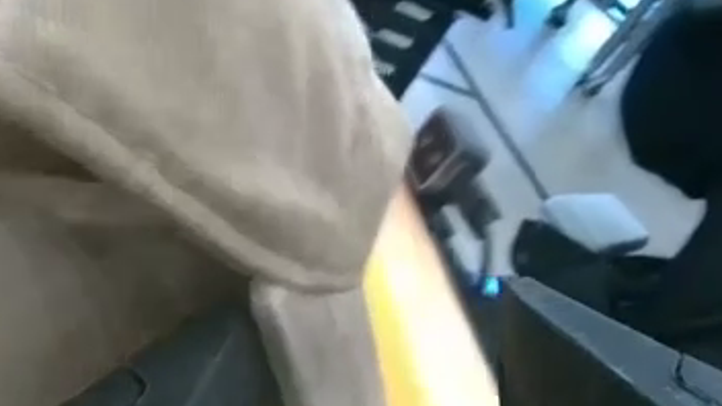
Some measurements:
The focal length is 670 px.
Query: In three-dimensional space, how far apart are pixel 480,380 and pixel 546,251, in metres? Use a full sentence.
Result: The segment joining pixel 480,380 and pixel 546,251 has a length of 0.411 metres.
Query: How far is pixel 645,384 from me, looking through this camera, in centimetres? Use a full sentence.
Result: The depth of pixel 645,384 is 7.2 centimetres.
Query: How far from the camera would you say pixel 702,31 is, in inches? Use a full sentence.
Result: The distance between the lens and pixel 702,31 is 25.2 inches.
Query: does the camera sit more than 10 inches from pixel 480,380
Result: yep
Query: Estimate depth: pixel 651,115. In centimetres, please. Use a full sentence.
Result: Relative to the camera, pixel 651,115 sits at a depth of 73.3 centimetres.
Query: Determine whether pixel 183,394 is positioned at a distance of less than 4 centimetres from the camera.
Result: nope
